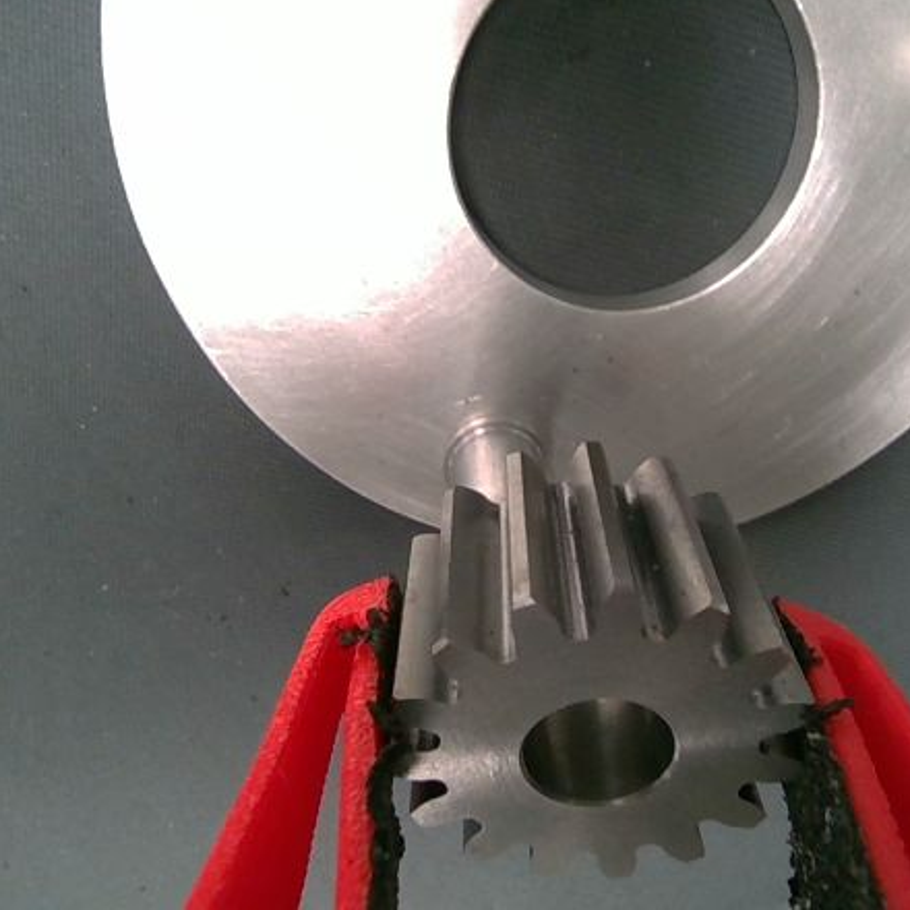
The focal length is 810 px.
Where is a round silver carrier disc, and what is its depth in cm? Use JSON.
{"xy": [280, 52], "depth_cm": 9.8}
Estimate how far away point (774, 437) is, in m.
0.129
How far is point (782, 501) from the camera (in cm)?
13.4
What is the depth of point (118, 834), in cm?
16.8
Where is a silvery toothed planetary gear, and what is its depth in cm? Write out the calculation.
Location: (602, 687)
Edge pixels: (402, 637), (803, 682)
Apparent size = √((803 − 402)² + (682 − 637)²) = 404 px
True size ≈ 3.9 cm
Distance from the camera = focal length × true size ÷ apparent size = 810 × 3.9 ÷ 404 = 7.8 cm
